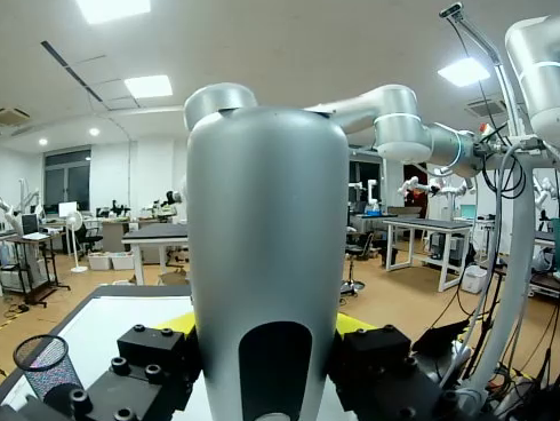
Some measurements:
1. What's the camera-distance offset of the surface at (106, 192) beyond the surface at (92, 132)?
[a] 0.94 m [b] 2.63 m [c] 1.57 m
[a]
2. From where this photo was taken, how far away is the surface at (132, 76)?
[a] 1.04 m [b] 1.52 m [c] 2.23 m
[c]
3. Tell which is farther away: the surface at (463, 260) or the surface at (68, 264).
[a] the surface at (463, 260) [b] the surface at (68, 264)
[b]
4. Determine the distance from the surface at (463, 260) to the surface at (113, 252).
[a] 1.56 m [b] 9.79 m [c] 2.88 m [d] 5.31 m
[d]
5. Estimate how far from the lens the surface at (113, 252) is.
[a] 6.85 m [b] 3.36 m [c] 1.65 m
[b]
